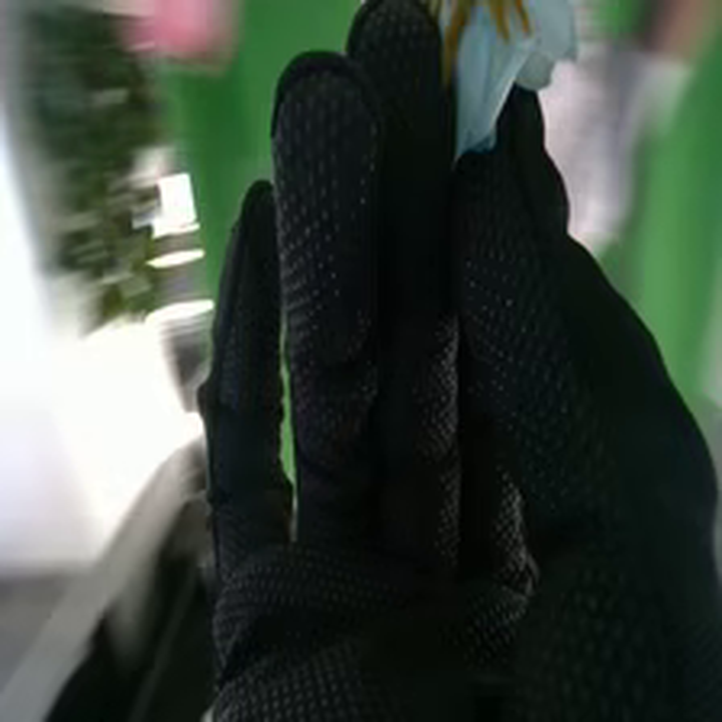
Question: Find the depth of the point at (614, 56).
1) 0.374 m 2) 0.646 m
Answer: 2

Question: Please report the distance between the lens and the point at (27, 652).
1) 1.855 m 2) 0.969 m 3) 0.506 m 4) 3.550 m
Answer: 1

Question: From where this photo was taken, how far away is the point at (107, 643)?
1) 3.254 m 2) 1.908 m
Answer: 2

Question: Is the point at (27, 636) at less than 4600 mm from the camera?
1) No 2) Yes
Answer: 2

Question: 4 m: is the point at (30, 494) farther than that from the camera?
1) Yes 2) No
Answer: 2

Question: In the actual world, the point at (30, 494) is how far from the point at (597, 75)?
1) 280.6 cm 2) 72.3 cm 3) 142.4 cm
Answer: 1

